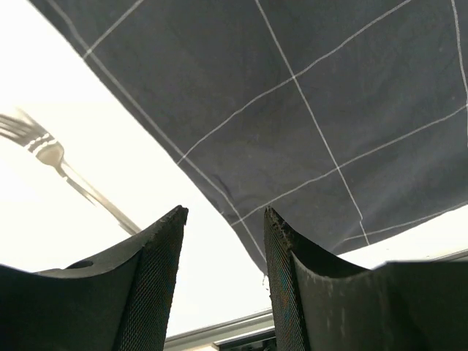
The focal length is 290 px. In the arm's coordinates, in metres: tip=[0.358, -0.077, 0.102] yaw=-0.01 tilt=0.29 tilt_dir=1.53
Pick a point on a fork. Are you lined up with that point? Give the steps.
Fork: pixel (18, 127)
Where the gripper would land: (225, 138)
Gap right in the picture ≈ -0.156 m
Gap up in the picture ≈ 0.009 m
Picture right, in the arm's axes = (cos(yaw), sin(yaw)) = (cos(-0.01), sin(-0.01)) = (1.000, -0.010)
Picture up, in the arm's axes = (-sin(yaw), cos(yaw)) = (0.010, 1.000)
Move = gap right × picture right + gap up × picture up = -0.156 × (1.000, -0.010) + 0.009 × (0.010, 1.000) = (-0.156, 0.011) m
Goal = tip + move = (0.358, -0.077) + (-0.156, 0.011) = (0.202, -0.066) m
Length of the move = √((-0.156)² + 0.011²) = 0.156 m
Lined up (within 0.02 m)? 0.156 ≥ 0.02, so no
